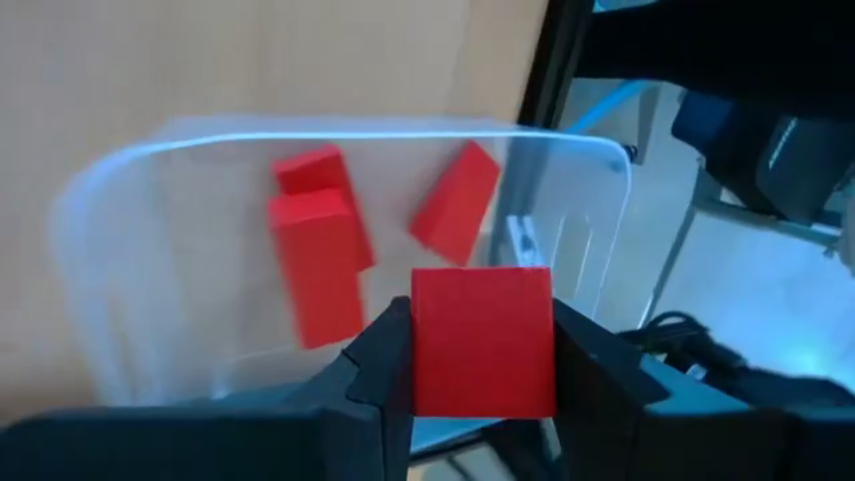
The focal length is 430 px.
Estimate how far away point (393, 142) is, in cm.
21.9
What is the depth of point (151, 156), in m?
0.175
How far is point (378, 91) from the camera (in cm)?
21.1
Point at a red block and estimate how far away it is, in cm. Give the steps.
Pixel: (482, 307)
Endpoints: (482, 269), (484, 416)
Size in the image = sqrt((484 - 482)^2 + (416 - 269)^2) = 147 px
True size ≈ 2.9 cm
Distance = focal length * true size / size in the image = 430 * 2.9 / 147 = 8.5 cm
